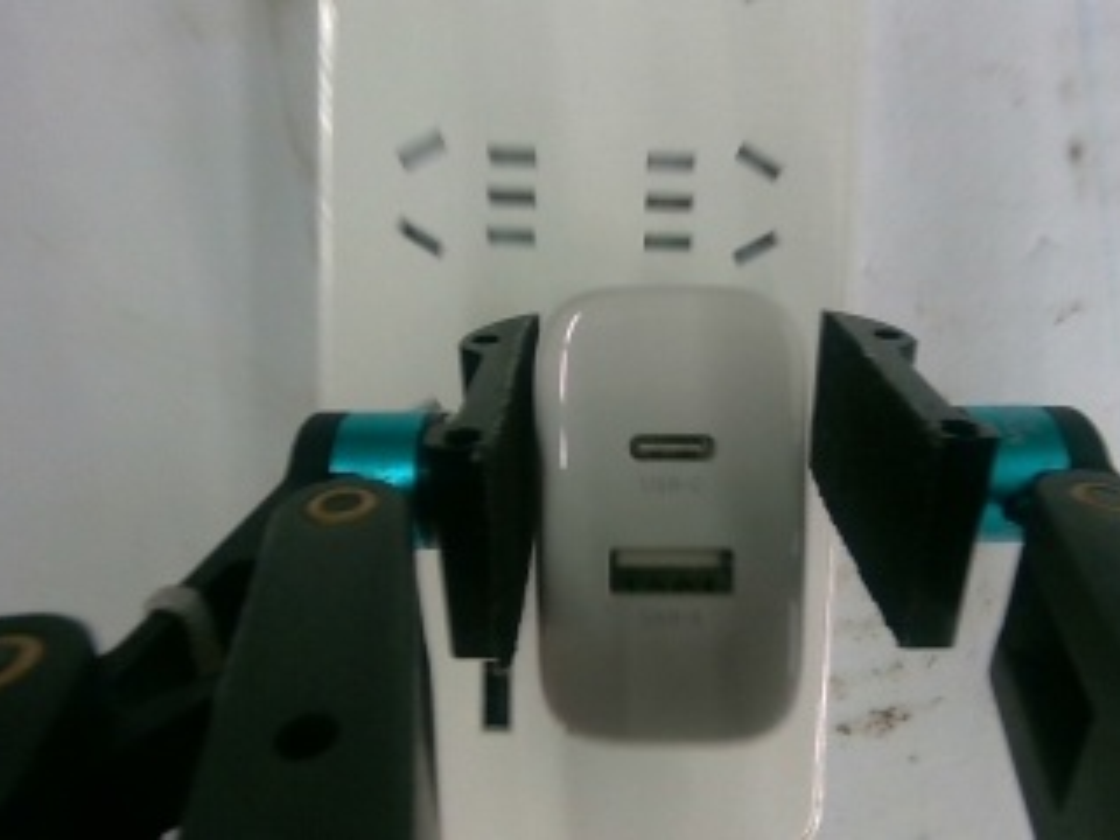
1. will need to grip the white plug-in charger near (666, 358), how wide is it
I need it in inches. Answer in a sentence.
A gripper closing on the white plug-in charger near (666, 358) needs an opening of about 1.1 in.
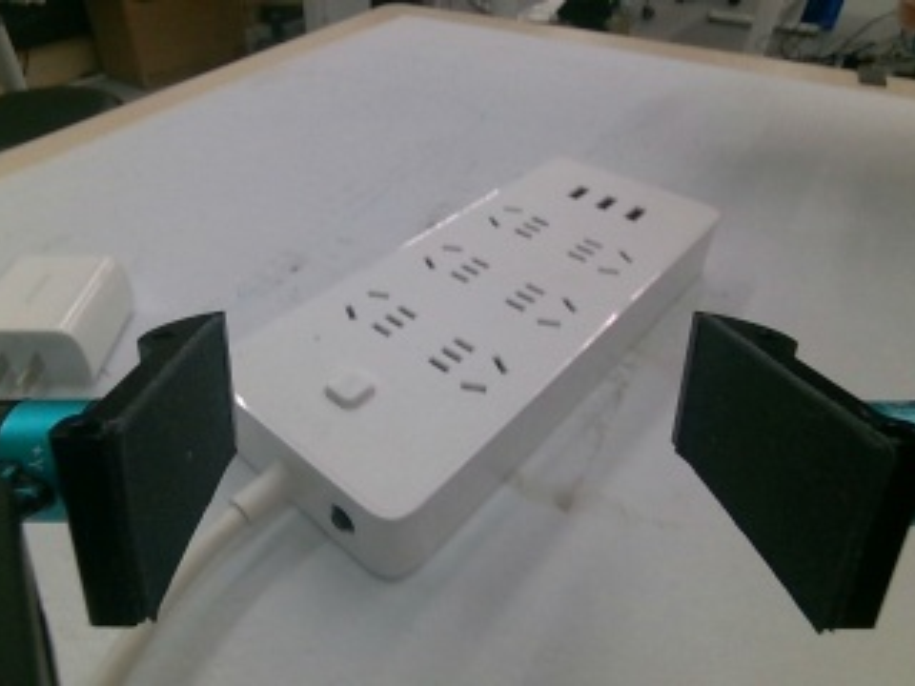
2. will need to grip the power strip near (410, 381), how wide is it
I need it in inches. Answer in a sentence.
A gripper closing on the power strip near (410, 381) needs an opening of about 3.5 in.
